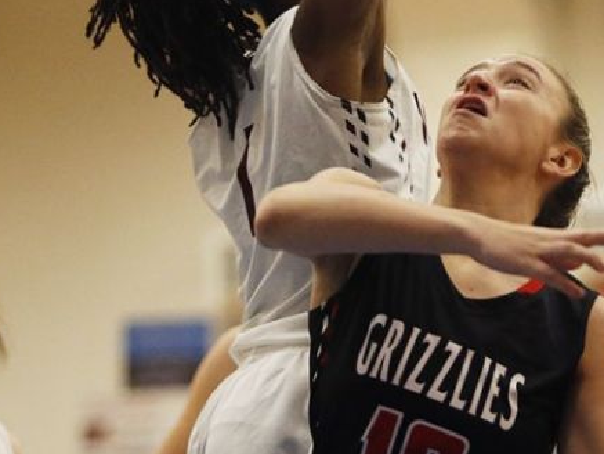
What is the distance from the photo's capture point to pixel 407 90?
3.58m

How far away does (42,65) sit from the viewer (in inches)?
589

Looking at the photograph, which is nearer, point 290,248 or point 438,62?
point 290,248

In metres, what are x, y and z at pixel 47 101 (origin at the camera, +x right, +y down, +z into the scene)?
(-1.76, -0.87, 14.93)

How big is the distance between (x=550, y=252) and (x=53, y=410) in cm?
1205

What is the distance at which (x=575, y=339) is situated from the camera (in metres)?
3.14

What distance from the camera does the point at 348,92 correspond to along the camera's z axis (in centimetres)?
341

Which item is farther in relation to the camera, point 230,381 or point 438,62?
point 438,62

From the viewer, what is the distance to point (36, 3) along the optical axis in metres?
15.0

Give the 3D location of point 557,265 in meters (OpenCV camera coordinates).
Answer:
(0.32, 0.05, 2.67)

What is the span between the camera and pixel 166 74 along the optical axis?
366cm

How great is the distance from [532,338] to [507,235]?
1.43 feet

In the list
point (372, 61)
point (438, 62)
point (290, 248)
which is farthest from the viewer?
point (438, 62)

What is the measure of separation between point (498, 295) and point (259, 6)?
2.69 ft

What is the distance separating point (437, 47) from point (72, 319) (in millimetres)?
3196

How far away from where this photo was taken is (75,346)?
47.6ft

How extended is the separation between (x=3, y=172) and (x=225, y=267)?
6.36ft

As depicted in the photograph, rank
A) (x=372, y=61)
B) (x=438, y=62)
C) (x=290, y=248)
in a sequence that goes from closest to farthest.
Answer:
(x=290, y=248), (x=372, y=61), (x=438, y=62)

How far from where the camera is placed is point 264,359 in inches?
137

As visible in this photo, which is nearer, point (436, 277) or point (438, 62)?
point (436, 277)

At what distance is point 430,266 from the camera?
3.10 metres

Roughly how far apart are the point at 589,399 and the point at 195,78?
931mm

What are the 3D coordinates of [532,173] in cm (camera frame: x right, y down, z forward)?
(35, -8, 326)
